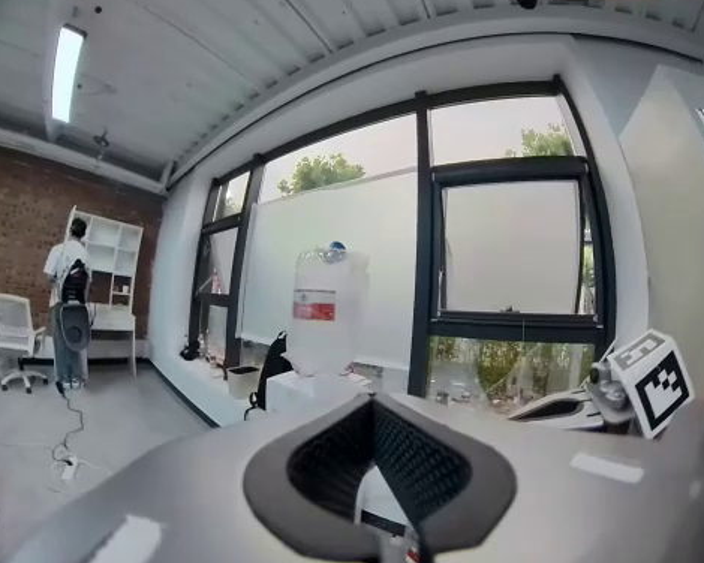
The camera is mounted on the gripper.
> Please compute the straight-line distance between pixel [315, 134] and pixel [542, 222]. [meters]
~1.94 m
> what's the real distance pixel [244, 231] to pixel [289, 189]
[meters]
~0.61 m
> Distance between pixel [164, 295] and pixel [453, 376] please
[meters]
~3.30 m
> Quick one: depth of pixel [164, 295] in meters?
~2.50 m
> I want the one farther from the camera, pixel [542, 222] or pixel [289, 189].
pixel [289, 189]
